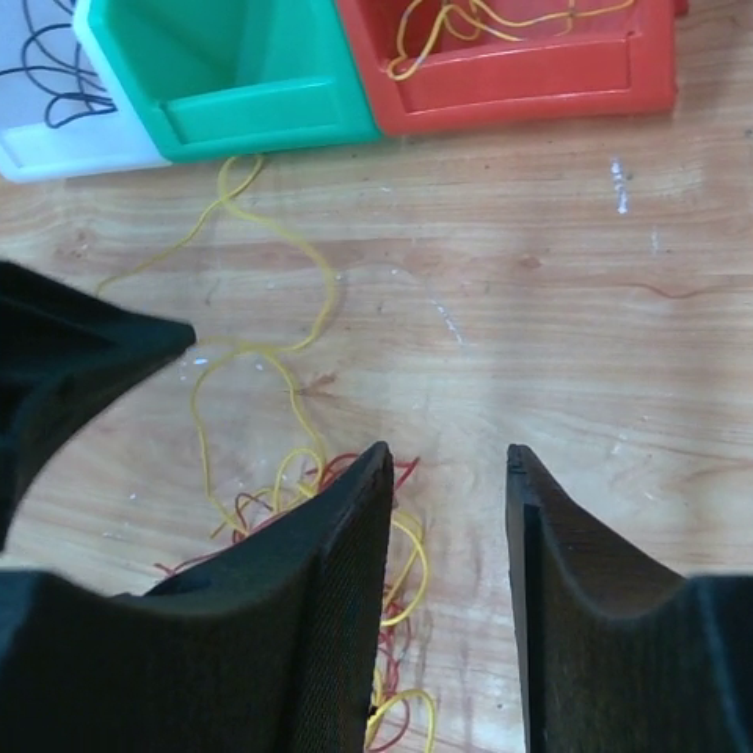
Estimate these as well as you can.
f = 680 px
The left-right offset of the green bin seen at column 232, row 69 with respect to the end effector is five inches left.
Ignoring sideways offset, the white bin seen at column 33, row 149 is ahead of the fingertips along the gripper's axis by nine inches.
The side of the gripper that the white bin seen at column 33, row 149 is on is the left.
In this image, the depth of the green bin seen at column 232, row 69 is roughly fourteen inches.
